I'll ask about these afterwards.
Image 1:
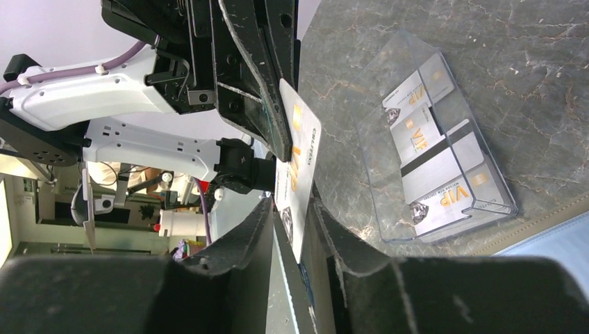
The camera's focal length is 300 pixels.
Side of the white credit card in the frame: right.
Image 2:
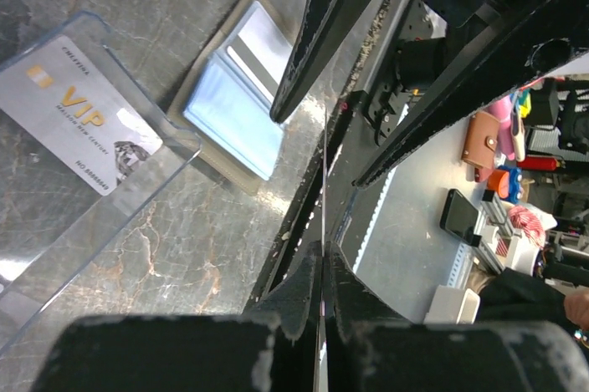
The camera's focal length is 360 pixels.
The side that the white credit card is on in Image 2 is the left.
